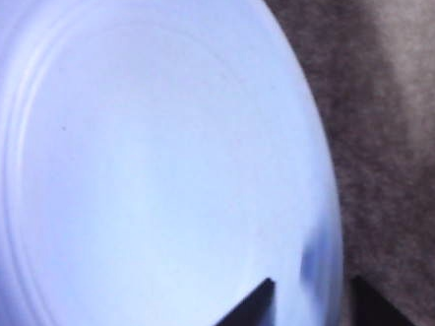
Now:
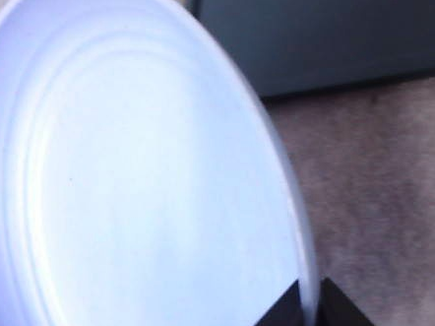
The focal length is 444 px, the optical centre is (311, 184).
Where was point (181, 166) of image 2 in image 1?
out of view
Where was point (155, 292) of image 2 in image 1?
out of view
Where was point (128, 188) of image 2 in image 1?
out of view
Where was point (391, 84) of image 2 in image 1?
out of view
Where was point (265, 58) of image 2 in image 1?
out of view
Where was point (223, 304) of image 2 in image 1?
out of view
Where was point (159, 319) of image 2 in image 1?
out of view
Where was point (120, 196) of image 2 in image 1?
out of view
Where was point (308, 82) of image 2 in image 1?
out of view
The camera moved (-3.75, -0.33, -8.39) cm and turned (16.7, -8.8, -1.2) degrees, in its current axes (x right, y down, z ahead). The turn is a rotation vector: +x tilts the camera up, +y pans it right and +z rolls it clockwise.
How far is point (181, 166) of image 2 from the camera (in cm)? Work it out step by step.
Match in image 1: out of view, so can't triangulate
Estimated depth ≈ 16.0 cm
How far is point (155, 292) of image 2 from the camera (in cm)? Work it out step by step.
Match in image 1: out of view, so can't triangulate
Estimated depth ≈ 17.9 cm
